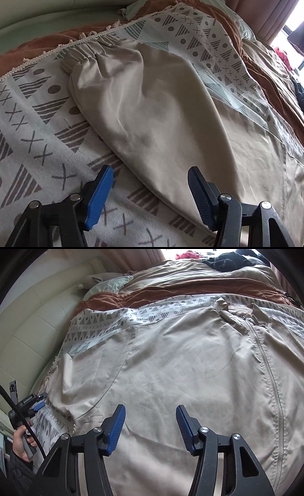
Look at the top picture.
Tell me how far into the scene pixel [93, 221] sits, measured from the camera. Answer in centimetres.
6.1 centimetres.
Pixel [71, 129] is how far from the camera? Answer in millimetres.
120 millimetres.
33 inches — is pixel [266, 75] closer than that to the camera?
Yes.
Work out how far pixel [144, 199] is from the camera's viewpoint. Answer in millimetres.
109 millimetres.
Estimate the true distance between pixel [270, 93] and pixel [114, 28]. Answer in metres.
0.569 metres.
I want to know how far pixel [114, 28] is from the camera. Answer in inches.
9.7 inches.
